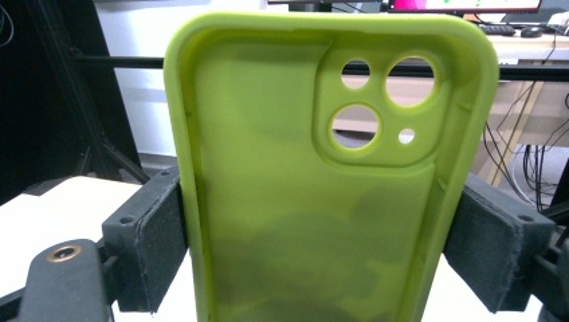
- Which of the spot at x=310, y=93 and the spot at x=124, y=75 is the camera farther from?
= spot at x=124, y=75
- depth of the spot at x=521, y=248
Measure in cm. Digits only.
= 6.2
- The case at x=316, y=201: more than 16 cm from the lens or not?
= No
- So how far away from us is the spot at x=159, y=286 in this picture? Measure in cm. Digits only.
= 7.1
- Has the spot at x=536, y=163 got more than 75 cm of space between it and the camera?
= Yes
- Is it the spot at x=28, y=90 or the spot at x=269, y=97 that's closer to the camera?
= spot at x=269, y=97
- how far is the spot at x=310, y=93 from the case at x=316, y=201 in real life
Measure in cm. Digits only.
= 3.0
